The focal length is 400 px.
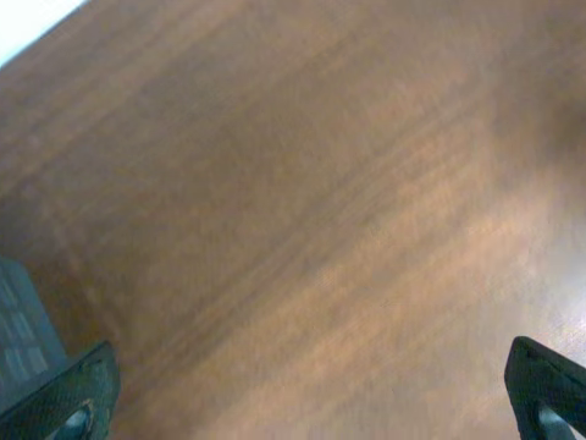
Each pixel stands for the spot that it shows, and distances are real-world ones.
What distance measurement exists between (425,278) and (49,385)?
0.299 m

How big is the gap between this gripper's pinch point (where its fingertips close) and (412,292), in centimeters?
25.4

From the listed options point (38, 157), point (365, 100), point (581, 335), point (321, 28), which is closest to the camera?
point (581, 335)

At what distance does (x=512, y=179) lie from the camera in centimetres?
32.9

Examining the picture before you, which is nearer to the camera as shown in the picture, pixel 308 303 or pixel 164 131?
pixel 308 303

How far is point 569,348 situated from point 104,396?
1.089ft

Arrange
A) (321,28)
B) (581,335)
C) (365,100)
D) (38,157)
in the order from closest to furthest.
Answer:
1. (581,335)
2. (365,100)
3. (321,28)
4. (38,157)

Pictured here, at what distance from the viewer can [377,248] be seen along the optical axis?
34.2 cm

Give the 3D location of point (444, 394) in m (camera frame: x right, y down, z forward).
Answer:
(0.121, 0.138, 0.306)

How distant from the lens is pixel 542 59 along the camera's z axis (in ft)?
1.128

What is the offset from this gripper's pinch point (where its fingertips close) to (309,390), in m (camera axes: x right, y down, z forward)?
(0.010, 0.109, 0.236)

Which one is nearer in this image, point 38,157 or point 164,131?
point 164,131

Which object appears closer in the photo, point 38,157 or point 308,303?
point 308,303

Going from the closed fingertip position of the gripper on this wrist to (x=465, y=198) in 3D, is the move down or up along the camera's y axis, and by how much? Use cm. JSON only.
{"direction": "up", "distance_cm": 5.2}

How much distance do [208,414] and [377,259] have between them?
0.653 ft

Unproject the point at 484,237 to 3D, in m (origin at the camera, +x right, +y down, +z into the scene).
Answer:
(0.161, 0.015, 0.324)

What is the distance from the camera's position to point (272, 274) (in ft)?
1.178

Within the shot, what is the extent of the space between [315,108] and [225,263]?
0.563 feet

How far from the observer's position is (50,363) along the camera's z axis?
35.0 centimetres

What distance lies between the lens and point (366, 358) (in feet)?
1.068

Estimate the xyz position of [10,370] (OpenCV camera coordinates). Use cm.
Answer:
(-20.9, 11.2, 30.3)

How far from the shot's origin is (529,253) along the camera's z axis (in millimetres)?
313

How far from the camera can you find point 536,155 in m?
0.328

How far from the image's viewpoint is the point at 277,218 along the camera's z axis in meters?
0.370

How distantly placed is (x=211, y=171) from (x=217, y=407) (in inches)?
8.51

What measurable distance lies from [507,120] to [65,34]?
49.7 centimetres

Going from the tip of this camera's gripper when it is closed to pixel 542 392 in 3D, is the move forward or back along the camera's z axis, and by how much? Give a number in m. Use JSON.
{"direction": "back", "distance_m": 0.017}
